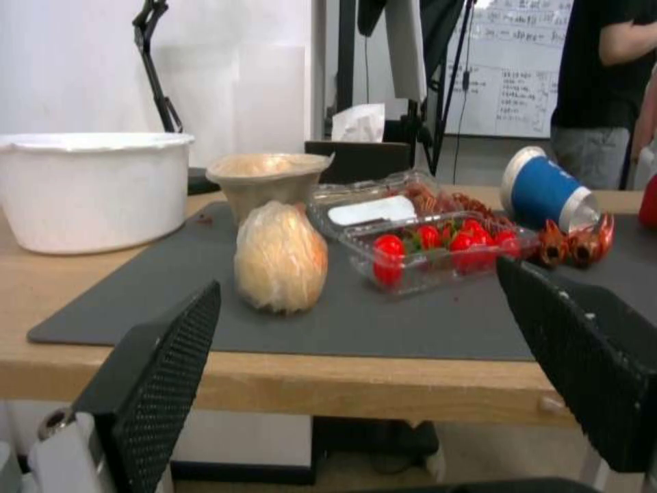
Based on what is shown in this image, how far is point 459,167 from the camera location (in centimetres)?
273.8

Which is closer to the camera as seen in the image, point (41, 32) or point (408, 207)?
point (408, 207)

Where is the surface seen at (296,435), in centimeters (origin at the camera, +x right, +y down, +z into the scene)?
(-9.9, 44.2, 106.5)

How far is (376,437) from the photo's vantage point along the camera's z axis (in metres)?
1.181

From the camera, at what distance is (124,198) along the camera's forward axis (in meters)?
0.364

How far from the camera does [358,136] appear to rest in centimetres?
75.6

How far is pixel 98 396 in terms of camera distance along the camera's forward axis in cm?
7.0

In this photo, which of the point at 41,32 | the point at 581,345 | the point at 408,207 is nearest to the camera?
the point at 581,345

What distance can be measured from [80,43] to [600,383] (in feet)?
3.350

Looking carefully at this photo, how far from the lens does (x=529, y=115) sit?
8.067 feet

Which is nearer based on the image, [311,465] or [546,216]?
[546,216]

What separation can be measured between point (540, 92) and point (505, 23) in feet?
1.532

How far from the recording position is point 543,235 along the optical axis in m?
0.359

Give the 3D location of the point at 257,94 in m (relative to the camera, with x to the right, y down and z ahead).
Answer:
(-0.159, -0.268, 0.755)

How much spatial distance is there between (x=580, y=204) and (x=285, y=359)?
444mm

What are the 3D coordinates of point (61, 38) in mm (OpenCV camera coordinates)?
(-621, -374, 766)

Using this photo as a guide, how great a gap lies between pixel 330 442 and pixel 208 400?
1.062 metres

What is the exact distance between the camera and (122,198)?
1.191 feet

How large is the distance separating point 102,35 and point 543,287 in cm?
97.0

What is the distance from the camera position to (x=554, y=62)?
92.91 inches

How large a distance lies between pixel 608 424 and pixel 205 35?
34.39 inches

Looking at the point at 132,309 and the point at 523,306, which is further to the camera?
the point at 132,309

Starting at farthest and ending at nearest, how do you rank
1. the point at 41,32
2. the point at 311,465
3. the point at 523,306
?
the point at 311,465 → the point at 41,32 → the point at 523,306
